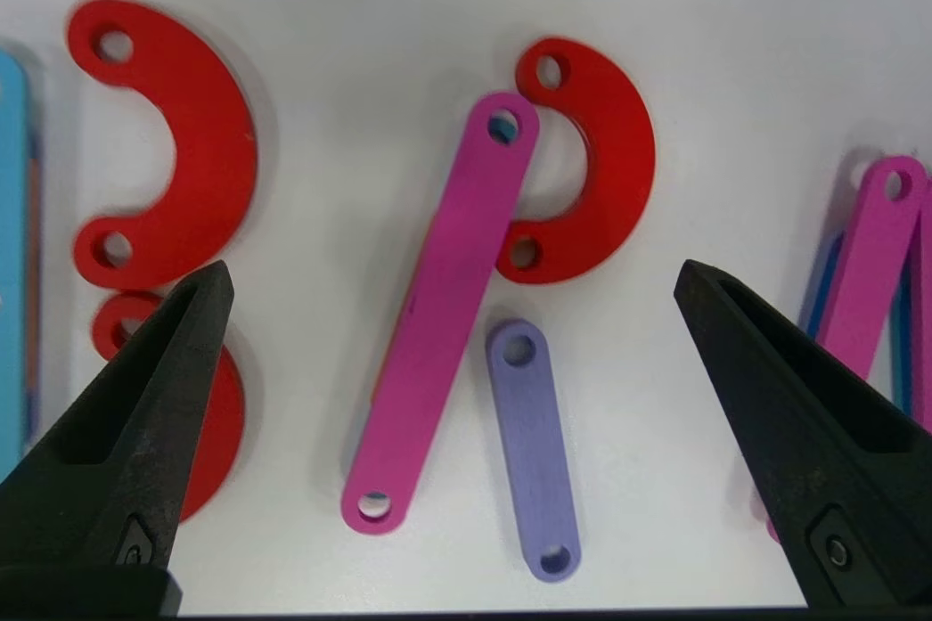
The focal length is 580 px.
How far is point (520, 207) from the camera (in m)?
0.169
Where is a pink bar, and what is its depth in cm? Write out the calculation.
Pixel: (445, 309)
Edges: (362, 533), (516, 93)
Size in the image = sqrt((516 - 362)^2 + (533 - 93)^2) = 466 px
True size ≈ 13.2 cm
Distance = focal length * true size / size in the image = 580 * 13.2 / 466 = 16.4 cm
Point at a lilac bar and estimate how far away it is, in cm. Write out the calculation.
Pixel: (535, 451)
Edges: (503, 456), (564, 444)
Size in the image = sqrt((564 - 503)^2 + (456 - 444)^2) = 62 px
True size ≈ 1.9 cm
Distance = focal length * true size / size in the image = 580 * 1.9 / 62 = 17.8 cm
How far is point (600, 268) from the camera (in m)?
0.176
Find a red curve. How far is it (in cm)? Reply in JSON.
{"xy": [609, 165], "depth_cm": 16.4}
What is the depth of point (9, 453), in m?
0.148
